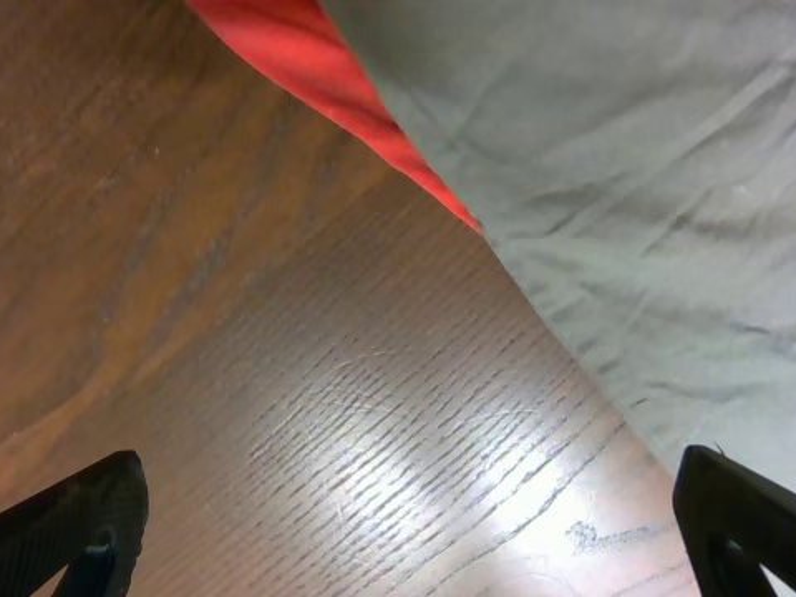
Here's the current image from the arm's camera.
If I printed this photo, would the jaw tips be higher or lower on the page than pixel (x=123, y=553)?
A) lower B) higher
B
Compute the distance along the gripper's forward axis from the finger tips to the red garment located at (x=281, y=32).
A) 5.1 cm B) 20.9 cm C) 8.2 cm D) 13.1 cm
D
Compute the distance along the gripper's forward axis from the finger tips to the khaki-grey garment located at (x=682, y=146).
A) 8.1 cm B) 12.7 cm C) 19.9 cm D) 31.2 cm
B
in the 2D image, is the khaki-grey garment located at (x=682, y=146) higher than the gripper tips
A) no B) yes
B
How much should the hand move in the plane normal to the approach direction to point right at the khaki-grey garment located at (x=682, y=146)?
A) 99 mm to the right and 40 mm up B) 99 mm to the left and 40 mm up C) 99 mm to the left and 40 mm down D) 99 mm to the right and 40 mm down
A
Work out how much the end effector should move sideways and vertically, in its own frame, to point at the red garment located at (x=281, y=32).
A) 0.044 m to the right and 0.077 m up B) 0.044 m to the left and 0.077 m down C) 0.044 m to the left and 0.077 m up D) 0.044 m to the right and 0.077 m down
C
